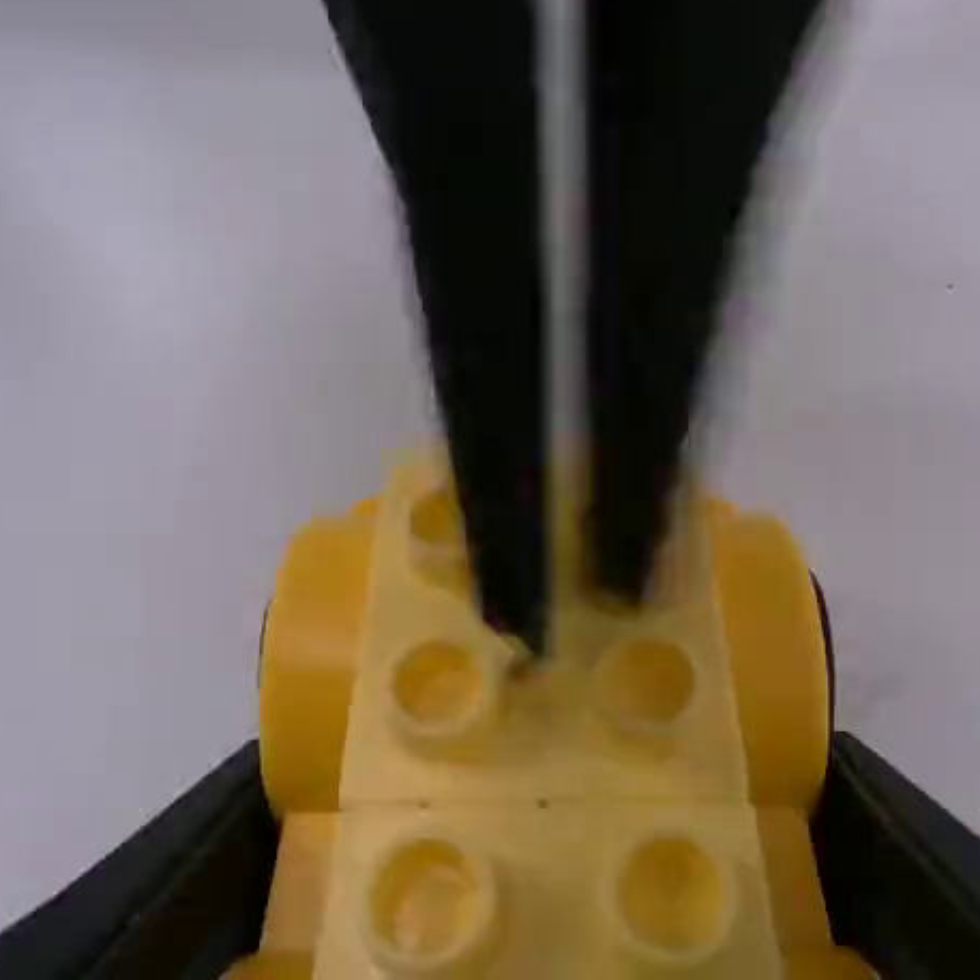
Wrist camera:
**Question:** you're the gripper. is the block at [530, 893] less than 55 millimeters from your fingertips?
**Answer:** yes

